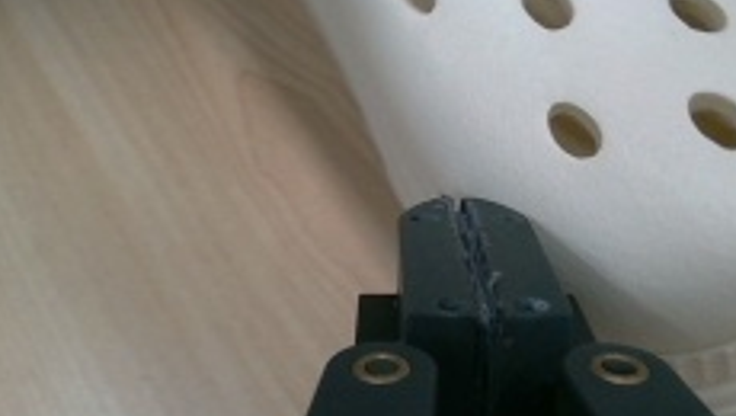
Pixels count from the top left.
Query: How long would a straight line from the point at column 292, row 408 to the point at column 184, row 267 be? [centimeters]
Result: 4.8 cm.
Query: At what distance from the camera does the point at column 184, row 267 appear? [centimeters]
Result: 17.7 cm.
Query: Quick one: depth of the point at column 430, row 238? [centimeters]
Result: 9.5 cm.
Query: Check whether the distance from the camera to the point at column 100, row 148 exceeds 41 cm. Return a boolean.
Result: False
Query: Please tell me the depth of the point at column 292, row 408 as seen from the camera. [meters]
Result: 0.154 m.
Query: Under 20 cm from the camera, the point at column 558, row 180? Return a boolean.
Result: True
